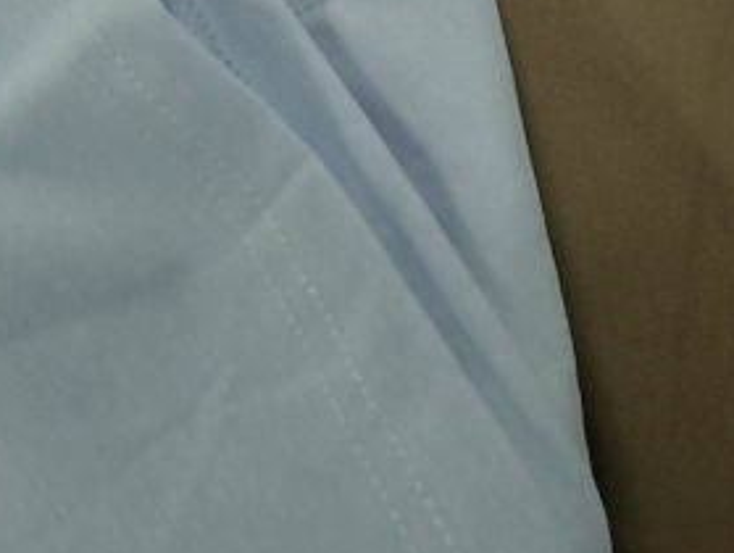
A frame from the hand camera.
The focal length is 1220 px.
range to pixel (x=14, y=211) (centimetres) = 21
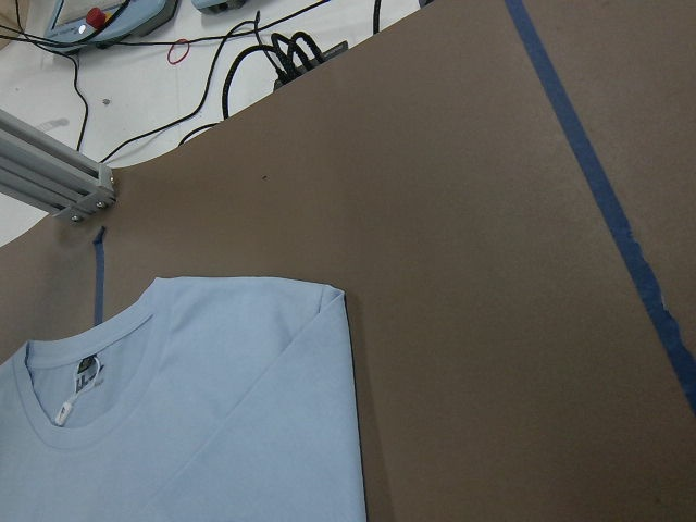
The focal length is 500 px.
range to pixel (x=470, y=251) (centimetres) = 31
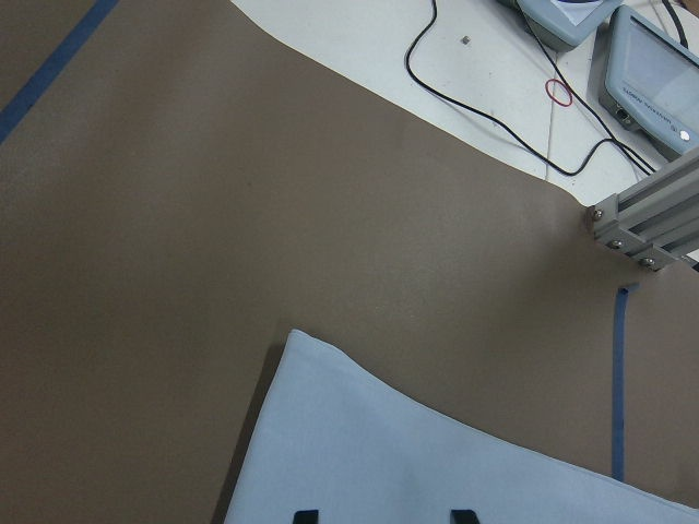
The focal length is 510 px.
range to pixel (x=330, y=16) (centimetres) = 54
